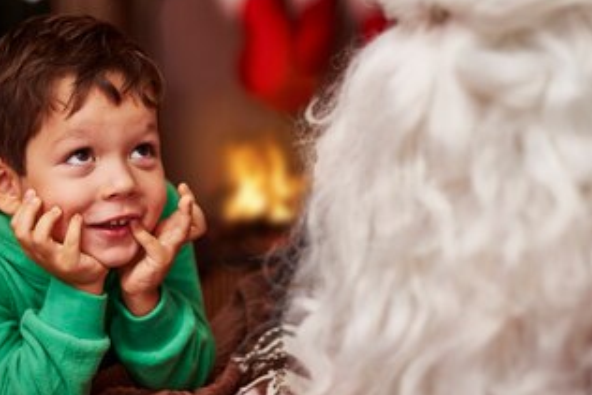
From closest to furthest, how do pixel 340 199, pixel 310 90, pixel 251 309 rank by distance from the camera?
pixel 340 199 < pixel 251 309 < pixel 310 90

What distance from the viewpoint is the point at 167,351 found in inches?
53.0

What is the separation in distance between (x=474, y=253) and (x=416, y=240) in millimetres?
64

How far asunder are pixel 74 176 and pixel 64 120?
61 mm

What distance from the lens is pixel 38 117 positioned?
126cm

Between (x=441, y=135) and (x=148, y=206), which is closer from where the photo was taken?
(x=441, y=135)

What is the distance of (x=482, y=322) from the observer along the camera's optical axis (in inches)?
39.4

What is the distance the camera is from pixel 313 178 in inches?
48.6

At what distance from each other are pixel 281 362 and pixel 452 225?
0.43 m

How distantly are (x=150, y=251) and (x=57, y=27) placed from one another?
0.27 m

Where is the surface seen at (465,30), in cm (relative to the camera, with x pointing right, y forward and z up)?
(15, 102, 15)

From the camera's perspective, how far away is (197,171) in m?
3.83

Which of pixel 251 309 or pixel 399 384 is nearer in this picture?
pixel 399 384

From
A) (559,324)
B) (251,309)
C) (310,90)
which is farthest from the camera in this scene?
(310,90)

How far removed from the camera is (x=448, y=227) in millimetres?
1024

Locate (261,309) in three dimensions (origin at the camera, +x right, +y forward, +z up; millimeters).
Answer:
(-48, 1600, -154)

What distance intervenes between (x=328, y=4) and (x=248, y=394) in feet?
8.60

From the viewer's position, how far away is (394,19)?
1.15 meters

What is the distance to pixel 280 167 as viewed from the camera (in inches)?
151

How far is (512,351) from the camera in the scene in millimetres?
1005

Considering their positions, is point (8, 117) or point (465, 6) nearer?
point (465, 6)

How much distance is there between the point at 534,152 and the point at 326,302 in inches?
11.0

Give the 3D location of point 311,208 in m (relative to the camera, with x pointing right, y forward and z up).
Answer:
(0.02, 1.22, -0.01)
